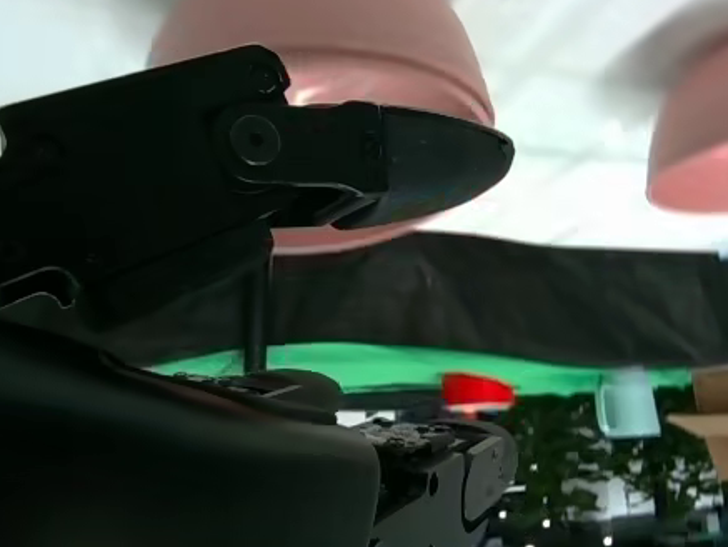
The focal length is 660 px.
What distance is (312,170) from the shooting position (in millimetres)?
97

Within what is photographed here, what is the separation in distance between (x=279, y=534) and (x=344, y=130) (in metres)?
0.058

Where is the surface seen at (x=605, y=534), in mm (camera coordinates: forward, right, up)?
(5362, 2009, -2170)

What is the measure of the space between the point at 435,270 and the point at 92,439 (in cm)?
75.2

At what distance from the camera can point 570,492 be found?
11.739 ft

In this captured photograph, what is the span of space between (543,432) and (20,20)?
11.904ft

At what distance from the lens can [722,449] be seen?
186.2cm

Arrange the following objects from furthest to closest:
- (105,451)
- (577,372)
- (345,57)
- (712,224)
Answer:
(577,372) → (712,224) → (345,57) → (105,451)

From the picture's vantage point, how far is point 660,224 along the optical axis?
0.556m

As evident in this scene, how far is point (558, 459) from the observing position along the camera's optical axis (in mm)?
3569

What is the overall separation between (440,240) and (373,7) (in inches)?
25.41

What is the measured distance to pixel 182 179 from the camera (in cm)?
9.0

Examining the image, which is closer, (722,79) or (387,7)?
(387,7)

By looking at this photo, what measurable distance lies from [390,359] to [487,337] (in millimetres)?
122

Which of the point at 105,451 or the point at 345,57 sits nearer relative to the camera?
the point at 105,451

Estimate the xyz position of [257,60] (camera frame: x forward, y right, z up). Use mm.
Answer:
(97, -16, 31)

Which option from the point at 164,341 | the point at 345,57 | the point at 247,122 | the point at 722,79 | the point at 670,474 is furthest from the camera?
the point at 670,474

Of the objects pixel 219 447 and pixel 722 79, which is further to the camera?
pixel 722 79

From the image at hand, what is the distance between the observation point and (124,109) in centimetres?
8.6

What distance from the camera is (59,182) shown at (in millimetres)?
81

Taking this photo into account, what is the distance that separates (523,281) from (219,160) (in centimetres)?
77.5

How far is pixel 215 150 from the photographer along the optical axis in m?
0.091

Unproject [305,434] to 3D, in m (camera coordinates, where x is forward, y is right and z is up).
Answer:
(0.081, -0.007, -0.020)
